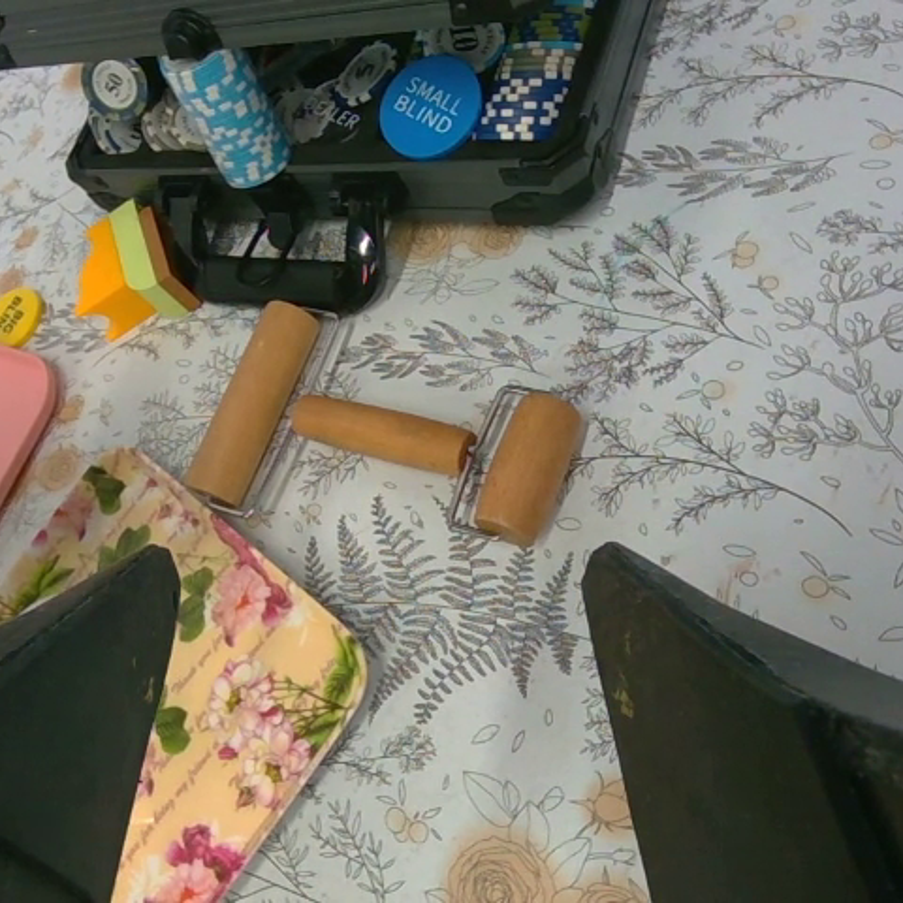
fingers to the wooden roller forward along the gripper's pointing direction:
0.162 metres
